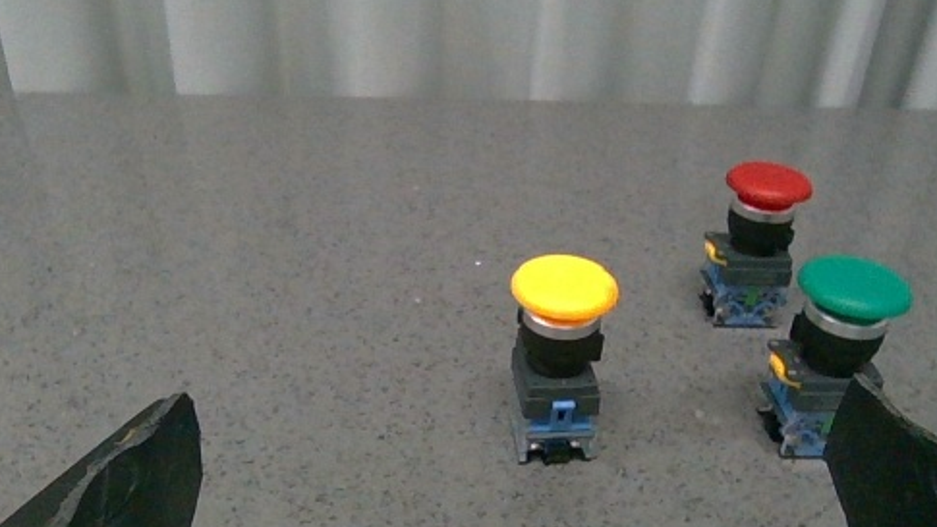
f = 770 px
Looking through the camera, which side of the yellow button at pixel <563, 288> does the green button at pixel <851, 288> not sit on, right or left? left
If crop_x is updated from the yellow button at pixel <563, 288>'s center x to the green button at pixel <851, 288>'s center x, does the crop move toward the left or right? right
